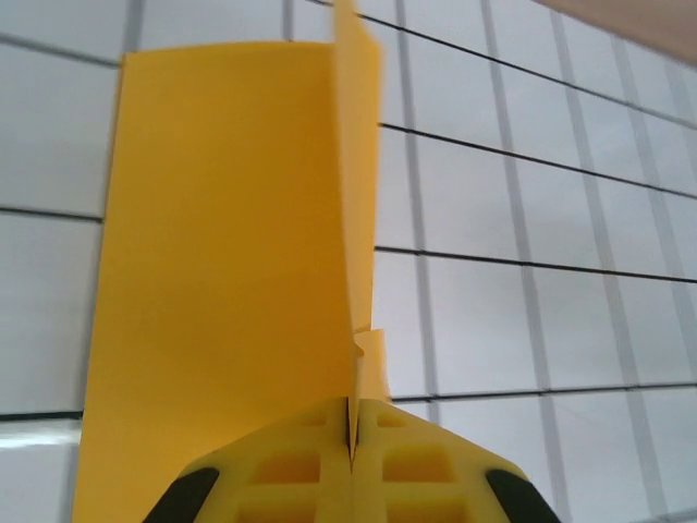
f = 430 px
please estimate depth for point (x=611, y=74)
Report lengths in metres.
around 0.479 metres
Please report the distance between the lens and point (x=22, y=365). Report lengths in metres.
around 0.202 metres
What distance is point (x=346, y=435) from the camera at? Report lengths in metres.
around 0.075 metres
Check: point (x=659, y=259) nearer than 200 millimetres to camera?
nope
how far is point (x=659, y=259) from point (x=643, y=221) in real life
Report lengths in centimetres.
around 4.1 centimetres
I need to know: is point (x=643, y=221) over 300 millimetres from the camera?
yep
